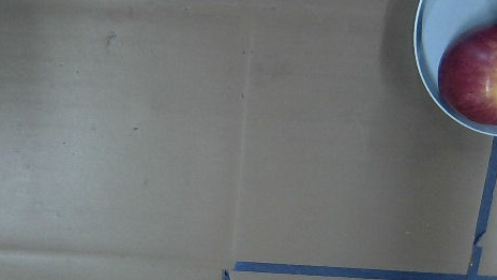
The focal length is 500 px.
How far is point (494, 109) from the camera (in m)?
0.38
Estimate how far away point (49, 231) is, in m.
0.47
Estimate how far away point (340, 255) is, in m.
0.47
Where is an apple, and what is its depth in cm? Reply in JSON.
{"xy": [495, 68], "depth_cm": 36.4}
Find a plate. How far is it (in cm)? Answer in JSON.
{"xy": [460, 0], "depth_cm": 41.7}
